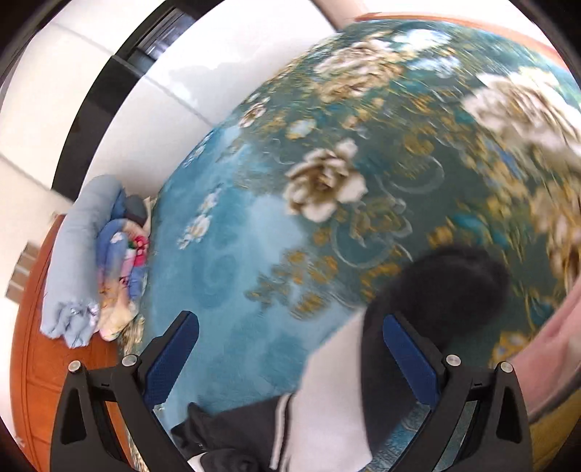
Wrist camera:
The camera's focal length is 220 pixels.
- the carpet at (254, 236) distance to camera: 40.9 cm
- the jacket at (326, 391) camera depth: 18.1 cm
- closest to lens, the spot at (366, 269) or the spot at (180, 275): The spot at (366, 269)
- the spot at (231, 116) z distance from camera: 86.3 cm
